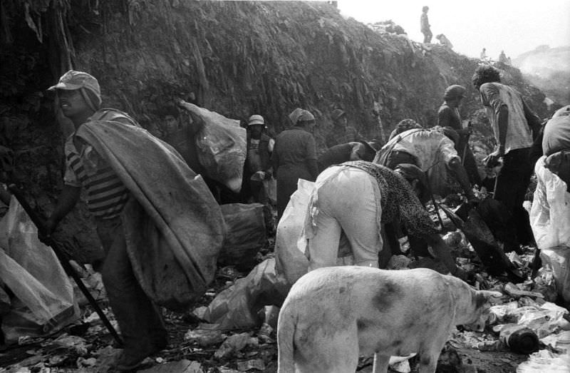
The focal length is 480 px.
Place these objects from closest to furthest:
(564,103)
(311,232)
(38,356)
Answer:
(311,232), (38,356), (564,103)

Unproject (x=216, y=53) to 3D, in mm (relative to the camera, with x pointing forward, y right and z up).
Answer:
(6781, -957, 1874)

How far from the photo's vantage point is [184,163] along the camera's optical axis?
312cm

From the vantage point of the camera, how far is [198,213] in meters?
3.04

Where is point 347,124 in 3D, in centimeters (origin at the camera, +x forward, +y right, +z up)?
(859, 111, 110)

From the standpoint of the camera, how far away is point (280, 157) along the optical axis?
504 cm

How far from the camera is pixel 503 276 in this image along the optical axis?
4168 millimetres

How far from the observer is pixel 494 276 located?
4.22 m

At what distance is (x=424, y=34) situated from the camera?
46.9 ft

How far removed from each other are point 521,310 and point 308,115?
2875 millimetres

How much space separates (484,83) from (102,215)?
13.0 feet

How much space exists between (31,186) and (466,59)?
35.0ft

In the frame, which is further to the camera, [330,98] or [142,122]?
[330,98]

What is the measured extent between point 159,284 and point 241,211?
6.52ft

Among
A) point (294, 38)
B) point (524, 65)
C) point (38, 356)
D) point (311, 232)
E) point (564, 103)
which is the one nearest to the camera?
point (311, 232)

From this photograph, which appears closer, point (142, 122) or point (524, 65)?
point (142, 122)

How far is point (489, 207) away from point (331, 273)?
3.13 m

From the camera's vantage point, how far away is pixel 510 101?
16.0 feet

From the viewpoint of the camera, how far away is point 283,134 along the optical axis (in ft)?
16.7

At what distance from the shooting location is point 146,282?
2.89 m

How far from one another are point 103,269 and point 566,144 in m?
3.34

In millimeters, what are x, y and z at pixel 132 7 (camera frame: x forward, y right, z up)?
(5867, -1860, 2176)

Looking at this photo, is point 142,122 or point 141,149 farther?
point 142,122
